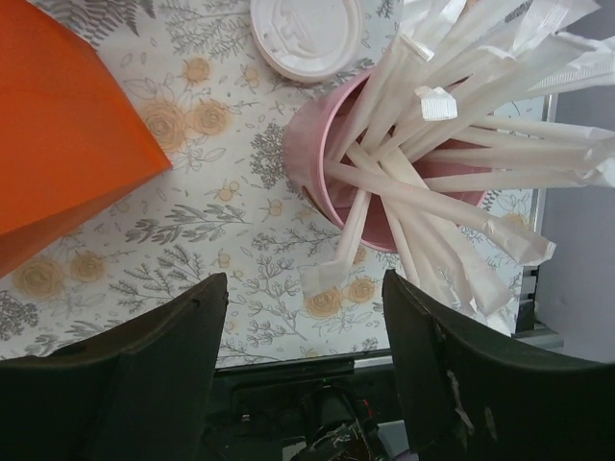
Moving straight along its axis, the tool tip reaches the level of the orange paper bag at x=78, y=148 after 6 centimeters.
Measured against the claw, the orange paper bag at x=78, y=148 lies left.
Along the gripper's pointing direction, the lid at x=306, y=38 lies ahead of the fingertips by 23 centimeters.
